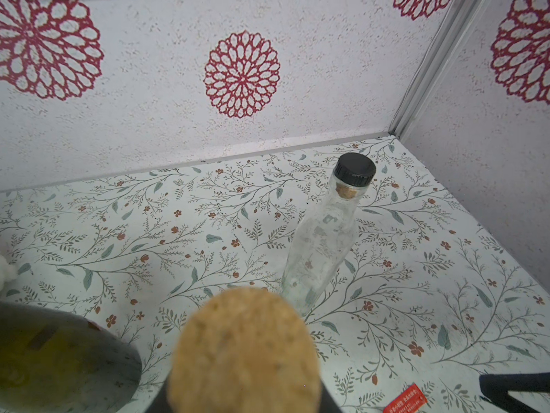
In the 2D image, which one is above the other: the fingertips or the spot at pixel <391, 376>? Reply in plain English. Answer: The fingertips appear above the spot at pixel <391, 376> in the 2D image.
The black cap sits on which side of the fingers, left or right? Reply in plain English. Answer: right
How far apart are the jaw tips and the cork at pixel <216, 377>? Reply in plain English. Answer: 3.6cm in a straight line.
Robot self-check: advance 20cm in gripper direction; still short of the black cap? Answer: No
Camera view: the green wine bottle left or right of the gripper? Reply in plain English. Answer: For the green wine bottle, it's left.
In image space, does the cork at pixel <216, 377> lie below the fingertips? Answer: Yes.
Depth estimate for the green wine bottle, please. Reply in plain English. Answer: Somewhere near 17.2cm.
